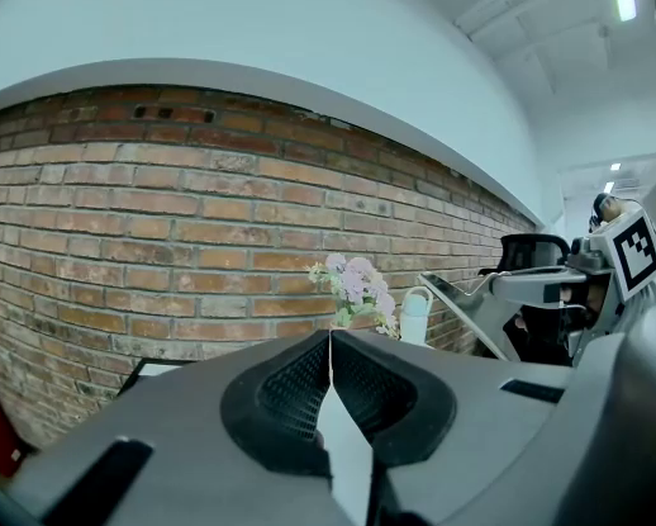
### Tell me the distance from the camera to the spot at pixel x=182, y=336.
37.9 centimeters

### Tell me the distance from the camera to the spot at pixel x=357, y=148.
51.5 centimeters

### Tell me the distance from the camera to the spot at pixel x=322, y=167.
47.8 centimeters

